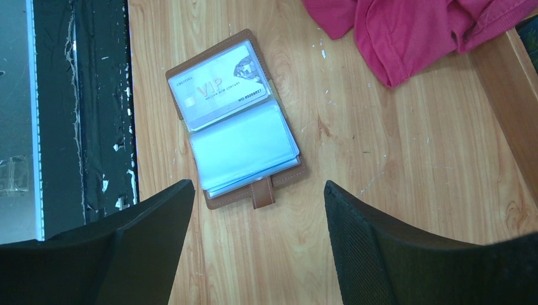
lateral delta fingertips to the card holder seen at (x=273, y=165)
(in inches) 0.5 right
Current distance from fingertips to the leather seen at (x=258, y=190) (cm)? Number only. 10.6
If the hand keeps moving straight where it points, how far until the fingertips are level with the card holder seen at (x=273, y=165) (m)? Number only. 0.072
